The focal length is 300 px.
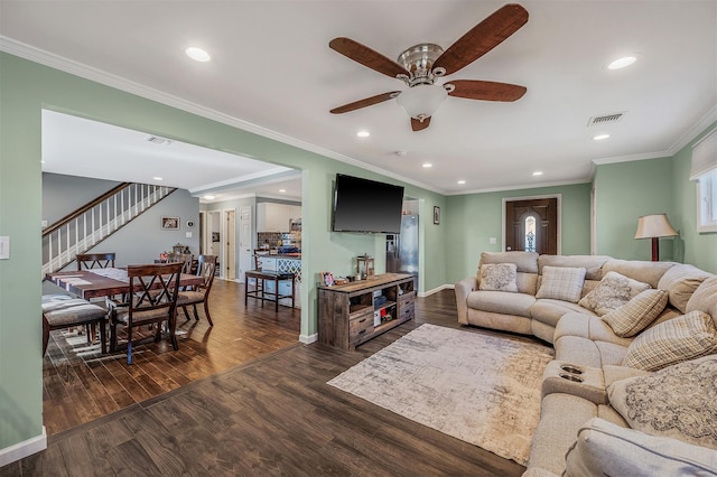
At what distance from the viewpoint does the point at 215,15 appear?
57.8 inches

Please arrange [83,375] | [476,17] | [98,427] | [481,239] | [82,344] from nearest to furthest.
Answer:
1. [476,17]
2. [98,427]
3. [83,375]
4. [82,344]
5. [481,239]

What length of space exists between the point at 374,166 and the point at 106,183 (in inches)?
230

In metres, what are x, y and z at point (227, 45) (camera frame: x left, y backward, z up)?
(0.74, -1.70, 1.10)

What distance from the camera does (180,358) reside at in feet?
9.91

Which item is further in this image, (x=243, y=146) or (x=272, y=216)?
(x=272, y=216)

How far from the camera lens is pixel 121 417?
6.81 ft

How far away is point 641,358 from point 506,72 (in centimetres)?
189

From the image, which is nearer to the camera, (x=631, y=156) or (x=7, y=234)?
(x=7, y=234)

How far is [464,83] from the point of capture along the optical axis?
1674mm

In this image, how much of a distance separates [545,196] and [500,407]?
5.31m

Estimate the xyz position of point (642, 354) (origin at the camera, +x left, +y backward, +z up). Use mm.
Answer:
(-1577, -1655, -644)

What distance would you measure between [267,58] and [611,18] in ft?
6.08

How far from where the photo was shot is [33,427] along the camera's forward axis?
5.74 ft

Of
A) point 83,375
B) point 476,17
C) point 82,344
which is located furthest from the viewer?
point 82,344

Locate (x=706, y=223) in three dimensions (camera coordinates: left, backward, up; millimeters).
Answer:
(-3371, -2889, 147)

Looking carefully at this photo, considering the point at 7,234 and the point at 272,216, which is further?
the point at 272,216

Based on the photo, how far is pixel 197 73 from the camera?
2.00m

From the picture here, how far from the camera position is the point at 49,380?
8.34 ft

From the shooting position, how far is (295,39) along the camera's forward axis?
1652mm

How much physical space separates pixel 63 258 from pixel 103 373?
4.26m

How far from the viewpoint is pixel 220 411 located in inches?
84.3

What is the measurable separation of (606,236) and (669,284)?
1.99 metres
